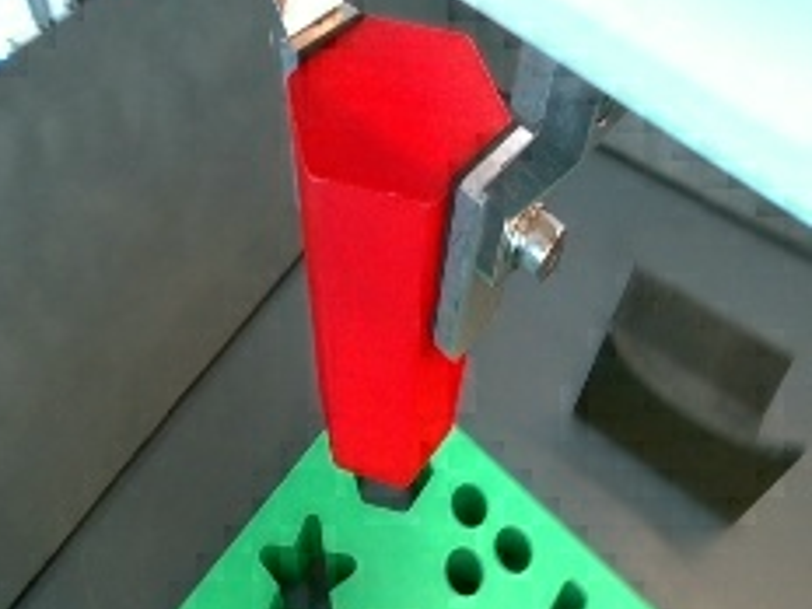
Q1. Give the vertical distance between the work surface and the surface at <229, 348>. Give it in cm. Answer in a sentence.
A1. Its height is 0.0 centimeters.

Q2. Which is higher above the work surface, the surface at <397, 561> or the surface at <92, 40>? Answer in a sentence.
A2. It's the surface at <92, 40>.

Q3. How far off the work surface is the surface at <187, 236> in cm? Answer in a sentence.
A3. Its height is 6.1 centimeters.

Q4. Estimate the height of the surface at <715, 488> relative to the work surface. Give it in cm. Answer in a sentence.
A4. It's 2.1 centimeters up.

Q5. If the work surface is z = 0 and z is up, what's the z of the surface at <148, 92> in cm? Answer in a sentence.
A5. It's 12.3 centimeters up.

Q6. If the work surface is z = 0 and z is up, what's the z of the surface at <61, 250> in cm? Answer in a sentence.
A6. It's 9.7 centimeters up.

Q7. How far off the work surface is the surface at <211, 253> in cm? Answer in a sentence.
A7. It's 4.6 centimeters up.

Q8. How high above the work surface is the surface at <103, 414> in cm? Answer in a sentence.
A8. Its height is 3.2 centimeters.

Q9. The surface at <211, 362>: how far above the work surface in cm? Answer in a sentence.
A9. It's 0.0 centimeters up.

